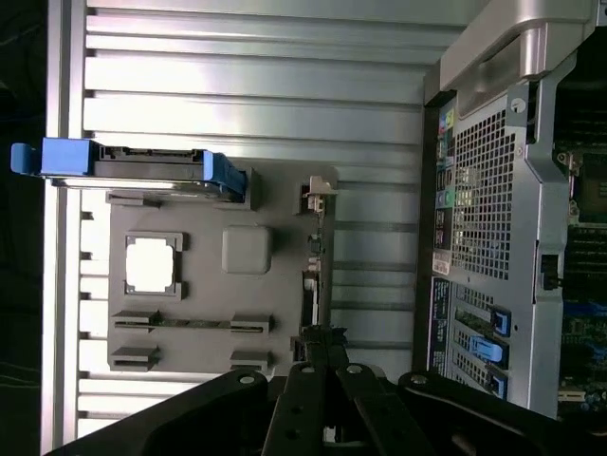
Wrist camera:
i need the depth for point (573, 191)
A rough figure will do.
35 centimeters
Which one is closer up, point (281, 83) or point (30, 400)?
point (281, 83)
need distance point (71, 55) to point (132, 101)
A rough figure will do.
8 centimeters
Depth of point (483, 364) from the viewer? A rough figure will do.
29 centimeters
I need to know if point (71, 55) is closer than 70 centimeters to the camera. True or false?
true
What depth does the camera see point (321, 70) at? A rough figure will do.
37 centimeters
What is the direct line distance between point (30, 400) and point (321, 70)? A rough figure will do.
152 centimeters
